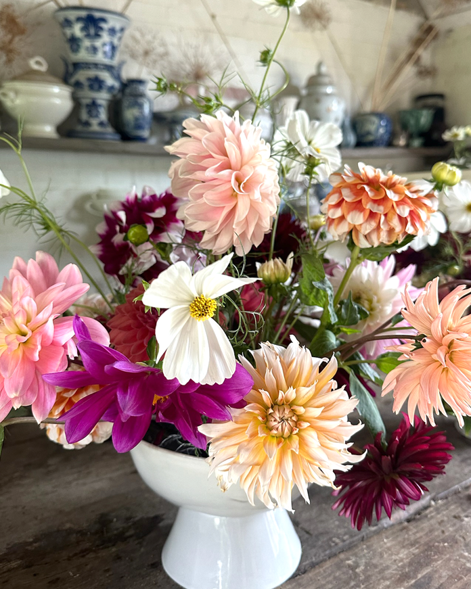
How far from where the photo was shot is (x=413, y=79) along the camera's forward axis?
172 cm

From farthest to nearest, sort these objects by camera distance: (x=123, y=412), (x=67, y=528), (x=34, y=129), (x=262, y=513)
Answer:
(x=34, y=129) → (x=67, y=528) → (x=262, y=513) → (x=123, y=412)

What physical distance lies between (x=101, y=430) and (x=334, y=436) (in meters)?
0.24

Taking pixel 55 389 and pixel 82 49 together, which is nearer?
pixel 55 389

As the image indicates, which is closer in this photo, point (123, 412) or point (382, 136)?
point (123, 412)

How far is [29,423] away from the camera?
0.87 metres

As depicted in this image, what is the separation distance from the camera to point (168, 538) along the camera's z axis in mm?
527

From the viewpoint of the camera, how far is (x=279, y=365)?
36 centimetres

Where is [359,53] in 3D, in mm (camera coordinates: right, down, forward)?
(395, -771, 1596)

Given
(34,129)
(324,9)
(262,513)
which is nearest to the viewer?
(262,513)

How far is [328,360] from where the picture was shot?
43 centimetres

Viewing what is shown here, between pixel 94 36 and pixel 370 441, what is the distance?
0.97 metres

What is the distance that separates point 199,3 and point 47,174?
60 centimetres

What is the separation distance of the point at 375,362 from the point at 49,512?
16.7 inches

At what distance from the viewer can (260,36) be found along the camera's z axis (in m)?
1.42

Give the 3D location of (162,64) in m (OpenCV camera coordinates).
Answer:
(-0.19, -0.58, 1.27)

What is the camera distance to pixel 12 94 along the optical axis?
3.33ft

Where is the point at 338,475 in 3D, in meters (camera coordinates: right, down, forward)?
(0.09, 0.16, 0.44)

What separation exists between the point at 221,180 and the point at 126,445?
19 cm

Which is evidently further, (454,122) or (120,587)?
(454,122)

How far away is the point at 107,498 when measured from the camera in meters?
0.63

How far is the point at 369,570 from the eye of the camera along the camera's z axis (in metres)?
0.51

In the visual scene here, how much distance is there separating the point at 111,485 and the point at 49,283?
357mm
